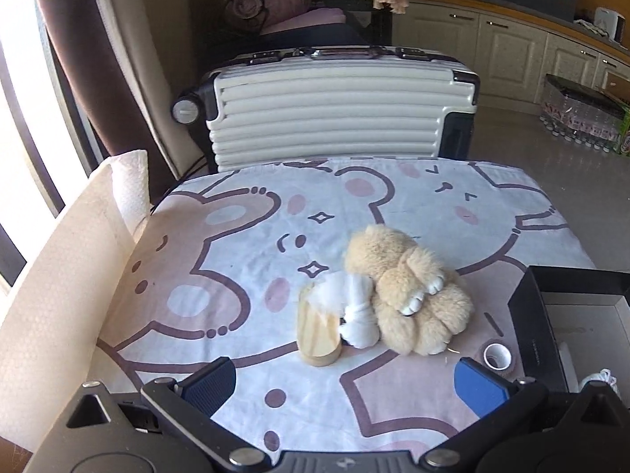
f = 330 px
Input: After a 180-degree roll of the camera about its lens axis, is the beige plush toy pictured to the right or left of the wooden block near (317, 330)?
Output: Left.
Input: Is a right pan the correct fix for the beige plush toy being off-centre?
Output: Yes.
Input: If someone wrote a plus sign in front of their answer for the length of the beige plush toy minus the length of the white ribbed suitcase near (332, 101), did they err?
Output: Yes.
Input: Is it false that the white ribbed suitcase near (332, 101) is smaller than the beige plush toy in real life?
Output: Yes.
